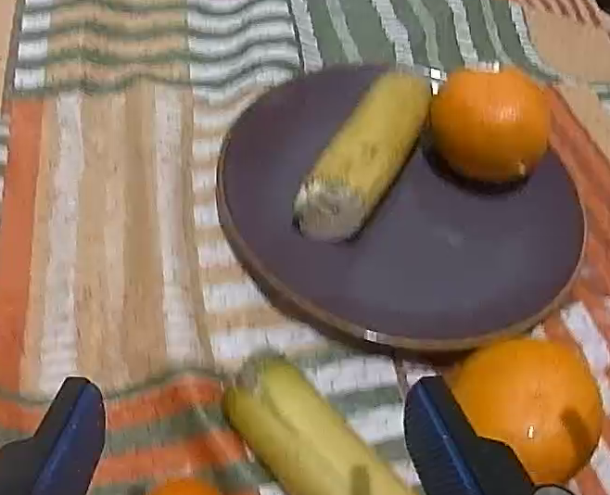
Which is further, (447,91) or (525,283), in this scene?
(447,91)

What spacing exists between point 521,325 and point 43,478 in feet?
0.689

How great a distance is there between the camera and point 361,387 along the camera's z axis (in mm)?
226

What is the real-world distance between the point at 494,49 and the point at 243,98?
0.223 metres

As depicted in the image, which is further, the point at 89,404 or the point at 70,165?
the point at 70,165

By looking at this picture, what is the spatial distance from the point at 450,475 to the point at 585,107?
357mm

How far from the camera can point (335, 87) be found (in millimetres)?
324

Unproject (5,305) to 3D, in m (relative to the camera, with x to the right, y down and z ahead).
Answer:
(-0.137, 0.027, 0.236)

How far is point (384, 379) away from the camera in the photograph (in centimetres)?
22.9

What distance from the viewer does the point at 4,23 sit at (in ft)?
1.057

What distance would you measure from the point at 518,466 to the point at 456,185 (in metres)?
0.232

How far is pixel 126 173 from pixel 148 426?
13.7cm

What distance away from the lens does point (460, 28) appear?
413 mm

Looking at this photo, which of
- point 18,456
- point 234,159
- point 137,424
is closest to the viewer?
point 18,456

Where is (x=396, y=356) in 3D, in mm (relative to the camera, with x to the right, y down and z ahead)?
(39, 46, 237)

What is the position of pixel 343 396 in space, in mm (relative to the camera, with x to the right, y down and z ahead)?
(16, 59, 223)

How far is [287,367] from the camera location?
20.0 centimetres

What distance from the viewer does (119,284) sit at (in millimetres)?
249

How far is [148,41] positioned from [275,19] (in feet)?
0.286

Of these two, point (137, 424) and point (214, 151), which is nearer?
point (137, 424)

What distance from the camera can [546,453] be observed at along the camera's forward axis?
0.178m

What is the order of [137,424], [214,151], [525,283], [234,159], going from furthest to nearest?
[214,151] → [234,159] → [525,283] → [137,424]

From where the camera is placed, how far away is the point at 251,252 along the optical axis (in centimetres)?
24.9
